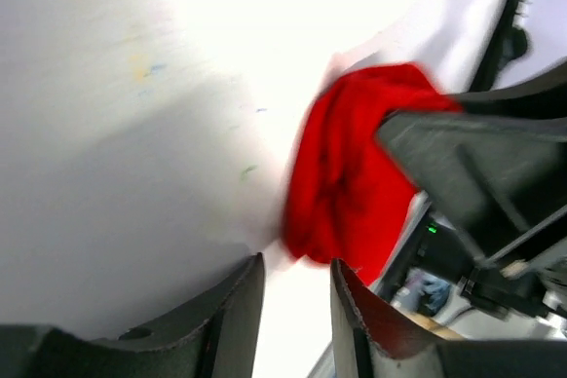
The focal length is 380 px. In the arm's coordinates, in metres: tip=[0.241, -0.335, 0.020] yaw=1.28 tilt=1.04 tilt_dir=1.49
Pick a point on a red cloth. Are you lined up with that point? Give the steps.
Red cloth: pixel (349, 195)
Going straight down, the gripper lands at: (266, 251)
Offset right in the image ≈ 0.032 m
Offset up in the image ≈ 0.017 m
Image right, in the arm's axes = (cos(yaw), sin(yaw)) = (cos(1.28), sin(1.28)) = (0.287, 0.958)
Image up, in the arm's axes = (-sin(yaw), cos(yaw)) = (-0.958, 0.287)
Move = offset right · image right + offset up · image up = 0.032 · (0.287, 0.958) + 0.017 · (-0.958, 0.287) = (-0.007, 0.036) m
New position = tip + move = (0.241, -0.335) + (-0.007, 0.036) = (0.234, -0.299) m
Distance to move = √((-0.007)² + 0.036²) = 0.037 m
Lined up (within 0.02 m)? 0.037 ≥ 0.02, so no
